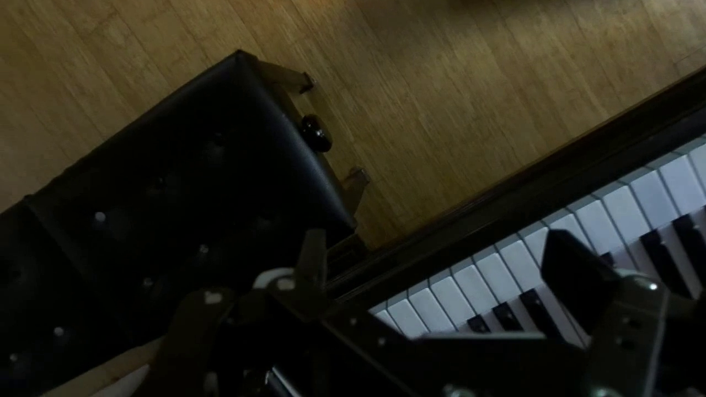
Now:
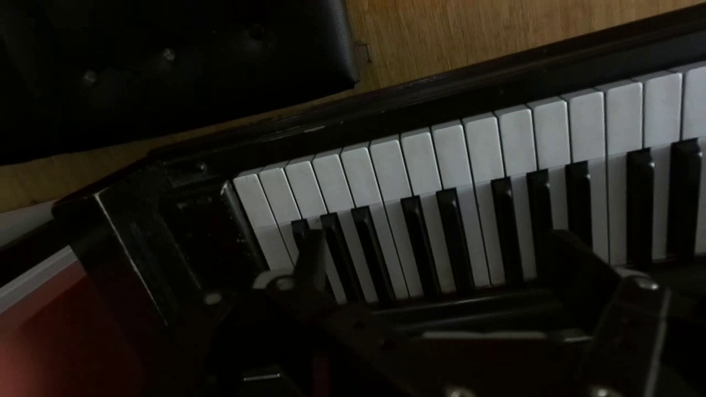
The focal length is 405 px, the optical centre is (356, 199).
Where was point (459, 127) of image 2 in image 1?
[424, 291]
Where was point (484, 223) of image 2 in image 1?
hidden
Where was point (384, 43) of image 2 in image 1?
[376, 161]
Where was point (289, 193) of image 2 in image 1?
hidden
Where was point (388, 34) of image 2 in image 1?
[376, 154]
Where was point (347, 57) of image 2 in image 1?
[341, 211]
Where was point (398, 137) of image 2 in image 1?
[383, 306]
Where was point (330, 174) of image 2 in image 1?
hidden
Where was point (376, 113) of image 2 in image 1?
[362, 291]
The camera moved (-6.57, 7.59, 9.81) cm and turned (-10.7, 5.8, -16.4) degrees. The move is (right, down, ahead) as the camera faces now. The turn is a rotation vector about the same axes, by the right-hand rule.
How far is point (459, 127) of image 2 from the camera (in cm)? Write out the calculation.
Match in image 1: (424, 291)
Lens distortion: small
With the camera's turn undone = (424, 291) rotated by (10.7, -5.8, 16.4) degrees = (365, 223)
Disparity in y = 223 - 127 = 96 px
Pixels from centre = 223 - 199 = 24 px
Depth = (focal length * move down - pixels from centre * move ahead) / disparity = (405 * 7.59 - 24 * 9.81) / 96 = (3073.95 - 235.44) / 96 = 2838.51 / 96 = 29.6 cm
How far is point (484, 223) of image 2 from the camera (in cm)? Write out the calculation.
Match in image 1: hidden, so can't triangulate
Depth by eye ~ 32.2 cm
